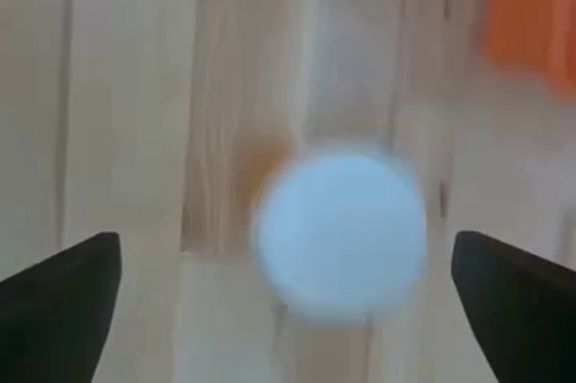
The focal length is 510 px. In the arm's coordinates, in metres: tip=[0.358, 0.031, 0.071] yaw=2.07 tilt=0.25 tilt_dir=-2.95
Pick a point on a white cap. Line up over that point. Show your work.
White cap: at (340, 216)
Going straight down, the gripper lands at: (277, 231)
Offset right in the image ≈ 0.015 m
Offset up in the image ≈ 0.003 m
Image right, in the arm's axes = (cos(yaw), sin(yaw)) = (cos(2.07), sin(2.07)) = (-0.479, 0.878)
Image up, in the arm's axes = (-sin(yaw), cos(yaw)) = (-0.878, -0.479)
Move = offset right · image right + offset up · image up = 0.015 · (-0.479, 0.878) + 0.003 · (-0.878, -0.479) = (-0.010, 0.012) m
Goal = tip + move = (0.358, 0.031) + (-0.010, 0.012) = (0.348, 0.043) m
Length of the move = √((-0.010)² + 0.012²) = 0.016 m
Lined up already (within 0.02 m)? 0.016 < 0.02, so yes
